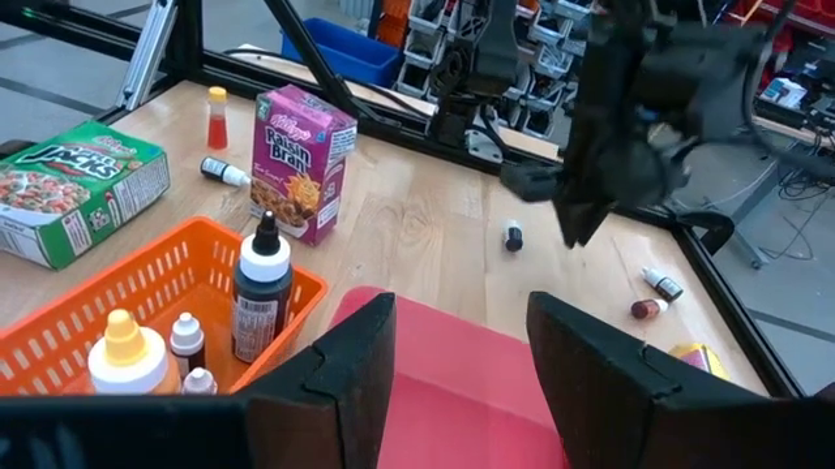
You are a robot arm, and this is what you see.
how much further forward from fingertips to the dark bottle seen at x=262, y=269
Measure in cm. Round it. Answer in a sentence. Ignoring sideways offset, the dark bottle seen at x=262, y=269 is ahead of the fingertips along the gripper's pointing direction by 12 centimeters.
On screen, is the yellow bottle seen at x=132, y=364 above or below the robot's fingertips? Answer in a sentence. In the image, the yellow bottle seen at x=132, y=364 is below the robot's fingertips.
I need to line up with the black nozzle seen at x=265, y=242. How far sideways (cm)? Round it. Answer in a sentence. The off-center distance of the black nozzle seen at x=265, y=242 from the gripper centerline is 10 centimeters to the left.
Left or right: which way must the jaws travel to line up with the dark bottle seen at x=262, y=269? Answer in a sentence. To reach the dark bottle seen at x=262, y=269, the hand has to go left.
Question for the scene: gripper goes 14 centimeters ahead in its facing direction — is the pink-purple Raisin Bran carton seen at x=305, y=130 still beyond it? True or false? True
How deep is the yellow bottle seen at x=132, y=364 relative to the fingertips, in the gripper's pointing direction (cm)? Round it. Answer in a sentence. Measured along the approach axis, the fingertips are short of the yellow bottle seen at x=132, y=364 by 4 centimeters.
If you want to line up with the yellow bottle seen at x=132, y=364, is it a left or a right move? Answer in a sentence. To grasp the yellow bottle seen at x=132, y=364, the jaws have to slide left.
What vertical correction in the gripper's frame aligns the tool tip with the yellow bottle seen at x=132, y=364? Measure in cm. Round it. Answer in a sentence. The up/down offset of the yellow bottle seen at x=132, y=364 from the tool axis, in the gripper frame, is 5 centimeters down.
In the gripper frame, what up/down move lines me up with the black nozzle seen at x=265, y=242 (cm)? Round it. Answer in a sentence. The TCP, moving up or down in gripper coordinates to center on the black nozzle seen at x=265, y=242, needs to go 3 centimeters down.
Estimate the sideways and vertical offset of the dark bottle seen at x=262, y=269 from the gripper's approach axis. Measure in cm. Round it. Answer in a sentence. To center the dark bottle seen at x=262, y=269 on the tool axis, the gripper moves 10 centimeters to the left and 4 centimeters down.
